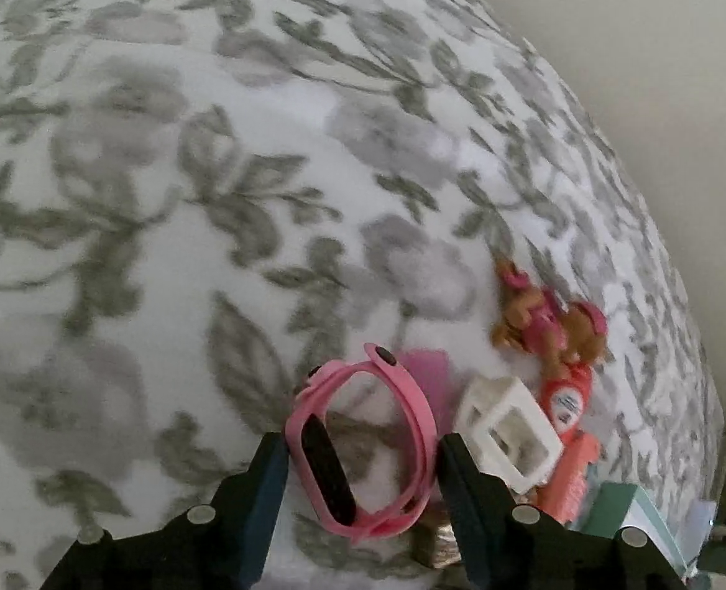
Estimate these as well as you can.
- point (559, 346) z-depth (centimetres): 18
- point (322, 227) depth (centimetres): 16
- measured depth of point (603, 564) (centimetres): 5
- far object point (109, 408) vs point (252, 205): point (252, 205)
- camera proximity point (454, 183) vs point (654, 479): point (454, 183)
